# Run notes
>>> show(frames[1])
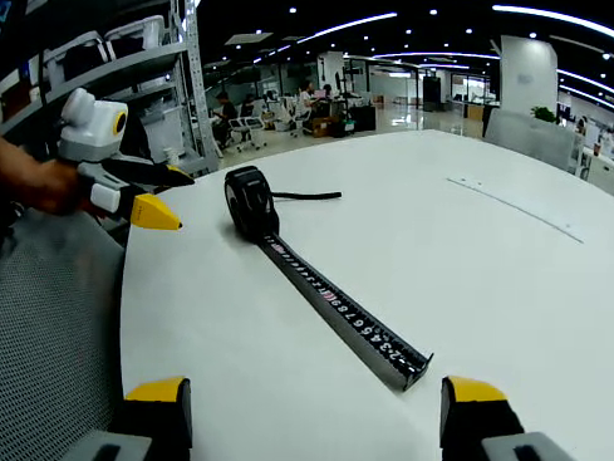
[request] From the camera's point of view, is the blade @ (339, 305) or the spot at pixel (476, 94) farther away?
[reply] spot at pixel (476, 94)
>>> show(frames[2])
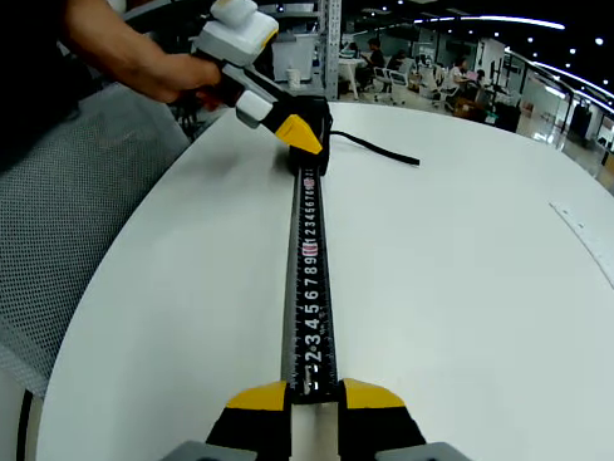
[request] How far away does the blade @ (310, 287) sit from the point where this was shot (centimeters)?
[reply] 16.1
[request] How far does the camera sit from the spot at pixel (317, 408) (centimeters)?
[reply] 11.4
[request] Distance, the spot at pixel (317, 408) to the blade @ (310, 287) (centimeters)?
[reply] 7.3
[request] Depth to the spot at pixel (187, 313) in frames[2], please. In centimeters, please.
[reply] 16.2
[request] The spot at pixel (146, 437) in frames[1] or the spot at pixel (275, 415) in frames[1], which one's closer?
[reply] spot at pixel (146, 437) in frames[1]
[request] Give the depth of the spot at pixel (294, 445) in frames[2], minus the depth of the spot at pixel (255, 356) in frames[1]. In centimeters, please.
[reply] -8.5
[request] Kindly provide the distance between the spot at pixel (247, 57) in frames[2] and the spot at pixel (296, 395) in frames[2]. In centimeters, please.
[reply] 28.4
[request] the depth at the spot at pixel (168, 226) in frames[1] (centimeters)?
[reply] 21.1
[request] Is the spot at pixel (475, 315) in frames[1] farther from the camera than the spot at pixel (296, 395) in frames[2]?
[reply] yes
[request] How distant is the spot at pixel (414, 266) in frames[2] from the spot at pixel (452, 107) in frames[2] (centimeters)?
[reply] 529.2
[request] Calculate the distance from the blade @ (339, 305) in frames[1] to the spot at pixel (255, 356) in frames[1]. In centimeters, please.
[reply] 7.9
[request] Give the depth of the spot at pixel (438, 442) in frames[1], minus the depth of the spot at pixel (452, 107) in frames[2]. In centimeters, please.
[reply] -399.3
